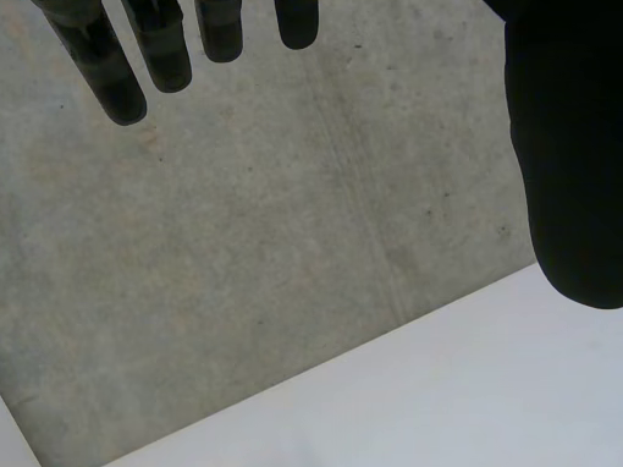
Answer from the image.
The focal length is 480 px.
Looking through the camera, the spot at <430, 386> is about 0.597 meters away.
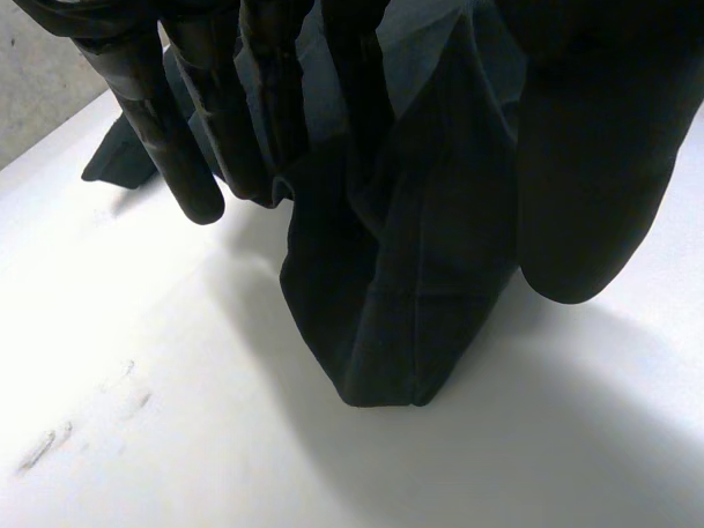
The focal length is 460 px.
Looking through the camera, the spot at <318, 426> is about 0.214 meters away.
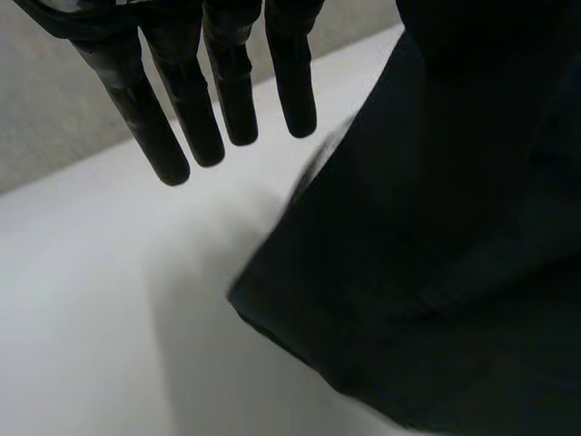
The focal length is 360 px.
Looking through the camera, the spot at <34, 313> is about 0.275 meters away.
